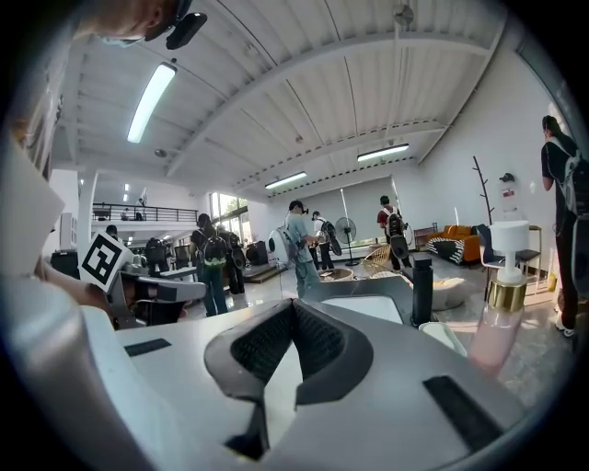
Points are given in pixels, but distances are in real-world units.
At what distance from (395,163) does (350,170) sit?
1570mm

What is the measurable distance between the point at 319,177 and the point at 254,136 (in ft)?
9.336

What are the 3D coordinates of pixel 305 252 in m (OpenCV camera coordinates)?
(0.140, 0.259, 1.741)

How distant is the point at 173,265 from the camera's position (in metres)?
2.557

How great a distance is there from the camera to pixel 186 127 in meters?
1.539

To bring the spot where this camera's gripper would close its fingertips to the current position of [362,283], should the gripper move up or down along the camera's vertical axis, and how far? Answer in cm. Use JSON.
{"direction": "down", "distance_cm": 21.1}

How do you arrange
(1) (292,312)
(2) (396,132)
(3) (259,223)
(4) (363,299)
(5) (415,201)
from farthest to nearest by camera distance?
(3) (259,223) → (5) (415,201) → (2) (396,132) → (4) (363,299) → (1) (292,312)

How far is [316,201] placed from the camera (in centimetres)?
495.5

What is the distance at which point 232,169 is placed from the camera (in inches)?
124.80

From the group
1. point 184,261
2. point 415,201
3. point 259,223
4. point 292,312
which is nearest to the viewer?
point 292,312

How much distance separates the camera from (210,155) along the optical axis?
2.372 meters

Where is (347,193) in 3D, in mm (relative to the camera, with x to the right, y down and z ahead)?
(1844, -1331, 4530)

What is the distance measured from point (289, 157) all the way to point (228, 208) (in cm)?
311.4

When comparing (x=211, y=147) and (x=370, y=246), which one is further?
(x=370, y=246)

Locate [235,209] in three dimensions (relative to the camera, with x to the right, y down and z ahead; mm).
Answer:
(-2224, -864, 4981)

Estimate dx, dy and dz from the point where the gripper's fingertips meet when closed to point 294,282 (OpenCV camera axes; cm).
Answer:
(0.8, 118.7, 316.2)

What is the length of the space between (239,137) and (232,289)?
3154 millimetres

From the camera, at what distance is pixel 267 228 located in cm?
515.4

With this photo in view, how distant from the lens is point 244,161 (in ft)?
9.614

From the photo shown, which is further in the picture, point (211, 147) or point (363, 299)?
point (211, 147)

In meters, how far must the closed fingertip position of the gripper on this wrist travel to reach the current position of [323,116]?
2.795

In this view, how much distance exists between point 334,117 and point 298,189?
3.212 metres

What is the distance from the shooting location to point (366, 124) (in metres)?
2.152

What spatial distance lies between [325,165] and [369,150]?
1277mm

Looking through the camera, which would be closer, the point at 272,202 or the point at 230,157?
the point at 230,157

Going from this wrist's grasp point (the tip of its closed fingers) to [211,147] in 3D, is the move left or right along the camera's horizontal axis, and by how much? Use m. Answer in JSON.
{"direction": "left", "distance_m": 1.562}

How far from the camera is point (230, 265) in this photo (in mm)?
2897
